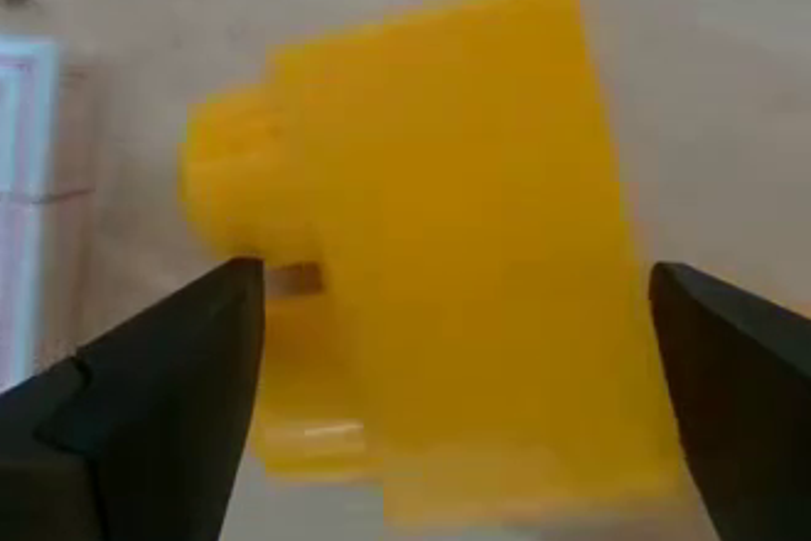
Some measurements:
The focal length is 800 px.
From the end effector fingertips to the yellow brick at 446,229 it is 14 mm.
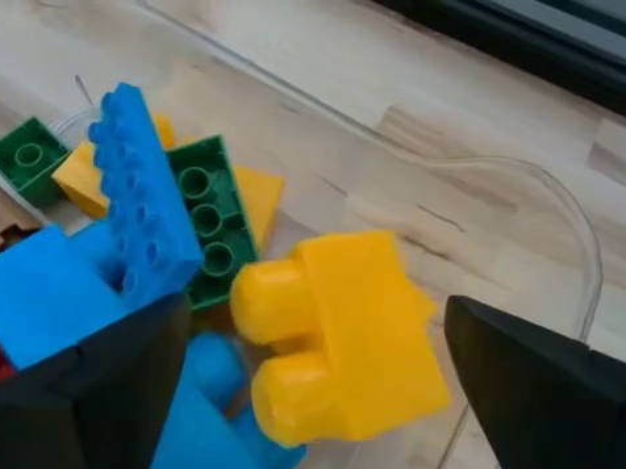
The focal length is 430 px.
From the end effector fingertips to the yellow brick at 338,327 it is 35 mm.
